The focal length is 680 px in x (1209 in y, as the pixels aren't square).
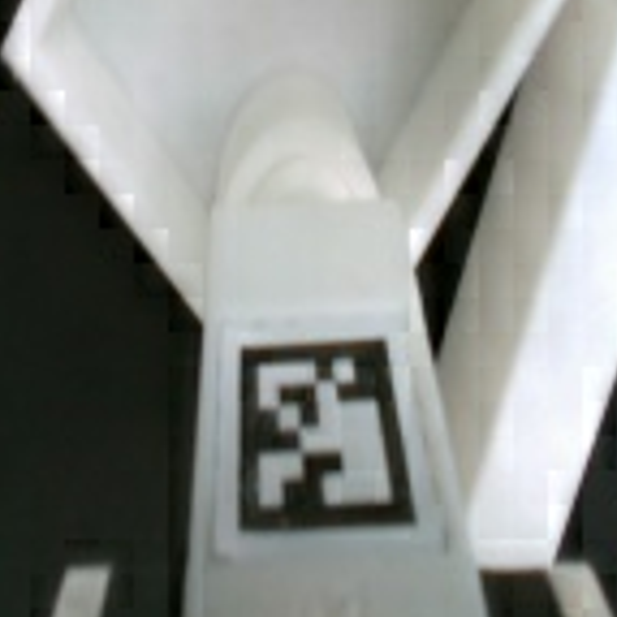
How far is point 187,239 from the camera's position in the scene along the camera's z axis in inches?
5.42

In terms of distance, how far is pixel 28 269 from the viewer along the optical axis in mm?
148

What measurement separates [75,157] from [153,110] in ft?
0.06

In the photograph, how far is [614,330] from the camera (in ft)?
0.44

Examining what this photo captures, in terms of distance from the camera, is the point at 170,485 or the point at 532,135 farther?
the point at 170,485

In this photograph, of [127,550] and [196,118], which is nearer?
[196,118]

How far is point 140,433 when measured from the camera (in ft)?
0.52

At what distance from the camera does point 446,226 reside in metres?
0.16

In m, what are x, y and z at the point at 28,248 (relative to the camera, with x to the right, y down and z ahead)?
(-0.062, -0.007, 0.147)

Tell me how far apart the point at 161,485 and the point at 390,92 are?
7.4 cm

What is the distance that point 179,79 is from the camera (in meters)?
0.14

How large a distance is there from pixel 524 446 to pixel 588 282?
22 millimetres

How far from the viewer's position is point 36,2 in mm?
119

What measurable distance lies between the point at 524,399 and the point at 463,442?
1.4 centimetres

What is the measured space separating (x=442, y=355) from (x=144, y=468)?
72 millimetres

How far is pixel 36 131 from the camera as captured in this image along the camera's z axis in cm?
14.2

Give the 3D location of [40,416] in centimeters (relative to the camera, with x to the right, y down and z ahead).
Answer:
(-6.2, 1.4, 15.6)

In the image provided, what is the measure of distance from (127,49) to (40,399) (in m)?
0.05

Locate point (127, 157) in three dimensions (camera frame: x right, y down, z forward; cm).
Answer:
(-3.6, -1.7, 13.2)

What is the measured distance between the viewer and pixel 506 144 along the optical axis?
149 millimetres

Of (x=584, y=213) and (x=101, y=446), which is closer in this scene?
(x=584, y=213)
